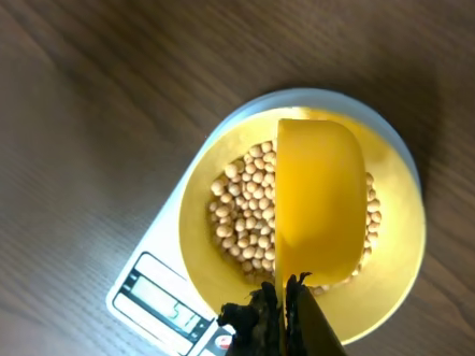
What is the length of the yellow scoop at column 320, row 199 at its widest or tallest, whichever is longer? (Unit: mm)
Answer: around 56 millimetres
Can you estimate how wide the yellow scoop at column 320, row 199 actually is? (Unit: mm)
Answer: around 32 millimetres
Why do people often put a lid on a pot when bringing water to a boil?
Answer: A lid traps heat and steam, so the water boils sooner.
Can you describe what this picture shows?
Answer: A bright orange-yellow scoop is over a pale yellow bowl of small round tan beads or beans, which sits on a white digital scale on a dark wooden surface.
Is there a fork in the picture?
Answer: No, there is no fork in view.
